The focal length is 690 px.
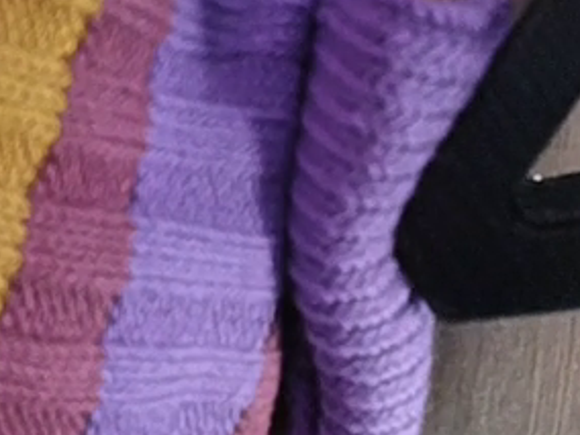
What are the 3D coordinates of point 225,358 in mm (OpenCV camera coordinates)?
(-7, 16, 76)

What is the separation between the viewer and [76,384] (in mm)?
63

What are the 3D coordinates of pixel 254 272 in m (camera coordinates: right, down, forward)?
(-0.004, 0.006, 0.076)

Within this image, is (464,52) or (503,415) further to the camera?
(503,415)

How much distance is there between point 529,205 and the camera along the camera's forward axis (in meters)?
0.070

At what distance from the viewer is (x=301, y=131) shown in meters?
0.075

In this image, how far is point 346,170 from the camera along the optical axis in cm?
7.2

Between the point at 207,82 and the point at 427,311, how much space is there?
0.123ft

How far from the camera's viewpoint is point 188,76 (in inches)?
2.62

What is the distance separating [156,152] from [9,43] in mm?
18

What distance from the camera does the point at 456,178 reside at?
7.1cm

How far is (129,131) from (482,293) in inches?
1.61

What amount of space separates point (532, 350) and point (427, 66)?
10.3 centimetres

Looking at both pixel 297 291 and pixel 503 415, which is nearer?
pixel 297 291

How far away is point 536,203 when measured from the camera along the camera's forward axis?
0.231ft

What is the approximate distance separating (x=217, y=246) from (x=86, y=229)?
0.049 ft

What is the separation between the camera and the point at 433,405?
123 mm

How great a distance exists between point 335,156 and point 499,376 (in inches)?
3.47

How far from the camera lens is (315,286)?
0.249ft

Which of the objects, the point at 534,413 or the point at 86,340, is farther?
the point at 534,413

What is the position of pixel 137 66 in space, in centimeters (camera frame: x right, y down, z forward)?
(-1.4, -1.4, 6.2)
